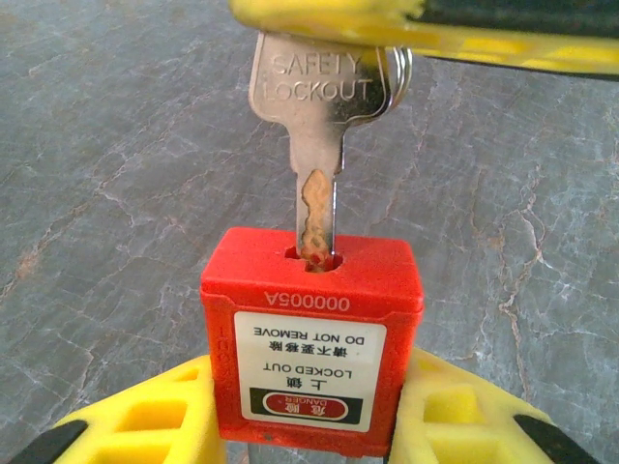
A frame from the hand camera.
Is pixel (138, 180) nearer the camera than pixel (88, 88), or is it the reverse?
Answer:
Pixel (138, 180)
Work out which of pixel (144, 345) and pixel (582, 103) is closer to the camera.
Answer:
Pixel (144, 345)
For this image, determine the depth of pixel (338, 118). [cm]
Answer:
Roughly 6.5 centimeters
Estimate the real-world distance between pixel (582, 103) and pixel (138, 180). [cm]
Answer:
Roughly 37.8 centimeters
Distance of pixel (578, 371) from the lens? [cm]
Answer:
Roughly 19.7 centimeters
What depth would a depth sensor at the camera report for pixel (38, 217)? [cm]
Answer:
Roughly 24.0 centimeters
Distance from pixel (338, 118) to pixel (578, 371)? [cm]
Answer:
Roughly 21.1 centimeters
